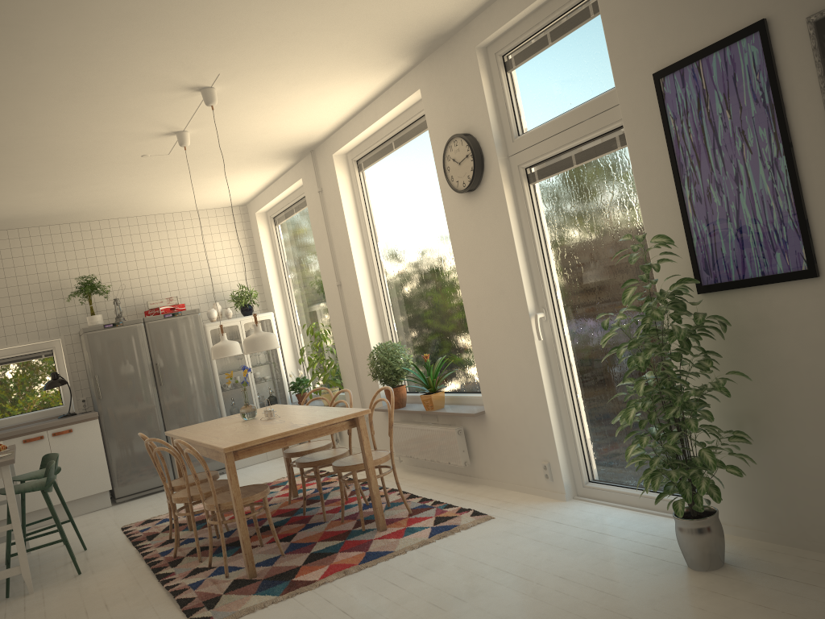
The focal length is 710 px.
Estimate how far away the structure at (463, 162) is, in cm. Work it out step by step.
Endpoints: (463, 133), (463, 192)
Actual span ~ 37.3 cm
Apparent span = 192 - 133 = 59 px
Distance = focal length * actual span / apparent span = 710 * 37.3 / 59 = 448.9 cm
